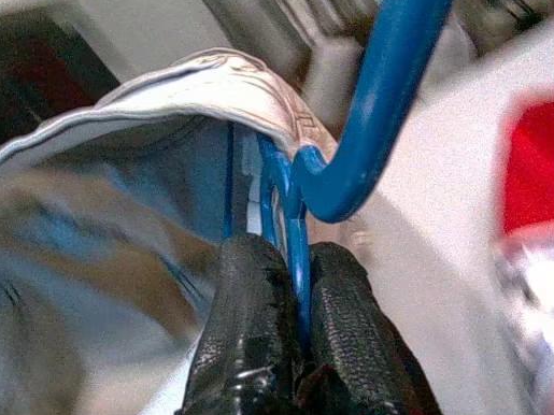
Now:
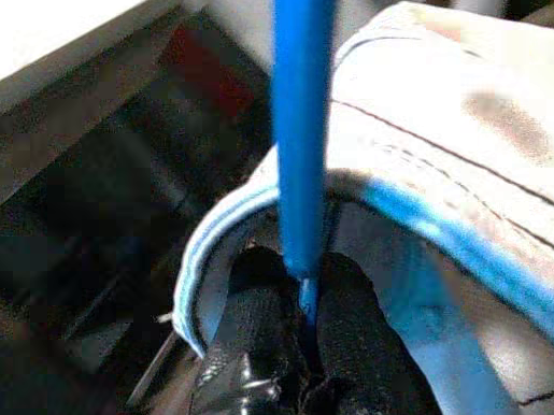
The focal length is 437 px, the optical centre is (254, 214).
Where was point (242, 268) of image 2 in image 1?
on the gripper
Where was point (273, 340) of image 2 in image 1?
on the gripper
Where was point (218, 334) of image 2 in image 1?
on the gripper
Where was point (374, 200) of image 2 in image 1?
moved
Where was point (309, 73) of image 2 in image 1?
moved
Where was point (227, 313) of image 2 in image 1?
on the gripper
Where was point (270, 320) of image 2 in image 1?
on the gripper
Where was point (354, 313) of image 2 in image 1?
on the gripper
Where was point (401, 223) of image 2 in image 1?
on the gripper
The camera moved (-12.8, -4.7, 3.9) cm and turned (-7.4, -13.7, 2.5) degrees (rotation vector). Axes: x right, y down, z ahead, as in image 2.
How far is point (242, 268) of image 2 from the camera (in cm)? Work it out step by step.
Same point in image 1: it moves with the camera, so can't triangulate
Estimated depth: about 8.4 cm
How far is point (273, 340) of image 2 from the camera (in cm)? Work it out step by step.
Same point in image 1: it moves with the camera, so can't triangulate
Estimated depth: about 6.6 cm
